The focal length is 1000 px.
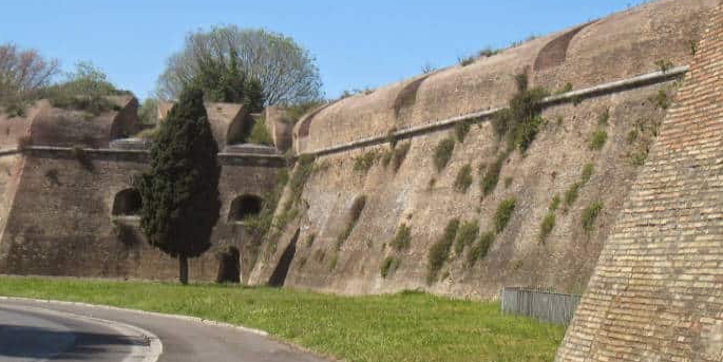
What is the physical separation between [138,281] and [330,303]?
1587 centimetres

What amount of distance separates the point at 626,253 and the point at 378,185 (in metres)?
25.6

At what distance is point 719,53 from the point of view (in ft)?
25.6

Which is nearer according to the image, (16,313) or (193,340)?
(193,340)

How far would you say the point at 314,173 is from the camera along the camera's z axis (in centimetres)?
3901

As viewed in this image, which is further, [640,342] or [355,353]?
[355,353]

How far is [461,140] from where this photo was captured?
28926 mm

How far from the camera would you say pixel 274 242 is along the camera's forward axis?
39.0 metres

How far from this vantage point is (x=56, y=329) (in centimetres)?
2183

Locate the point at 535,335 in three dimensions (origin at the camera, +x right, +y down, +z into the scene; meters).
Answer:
(2.84, 2.52, 16.49)

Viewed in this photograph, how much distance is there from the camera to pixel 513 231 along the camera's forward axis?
23951 mm

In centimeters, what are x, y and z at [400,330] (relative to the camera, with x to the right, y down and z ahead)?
(69, 264, 1769)

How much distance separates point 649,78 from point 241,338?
33.3 feet

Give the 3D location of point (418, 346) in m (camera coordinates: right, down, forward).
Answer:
(0.88, 2.56, 15.49)

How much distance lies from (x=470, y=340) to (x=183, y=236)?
2170cm

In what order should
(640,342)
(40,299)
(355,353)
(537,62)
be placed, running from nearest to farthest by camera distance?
(640,342) < (355,353) < (537,62) < (40,299)

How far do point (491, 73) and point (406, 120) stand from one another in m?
5.20

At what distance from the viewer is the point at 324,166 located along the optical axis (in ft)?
126

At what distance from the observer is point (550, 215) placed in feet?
74.1

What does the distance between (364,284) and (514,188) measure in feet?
23.6

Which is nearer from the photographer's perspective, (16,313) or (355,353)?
(355,353)

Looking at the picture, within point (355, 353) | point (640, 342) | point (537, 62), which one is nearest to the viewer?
point (640, 342)

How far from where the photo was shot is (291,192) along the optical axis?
4019cm
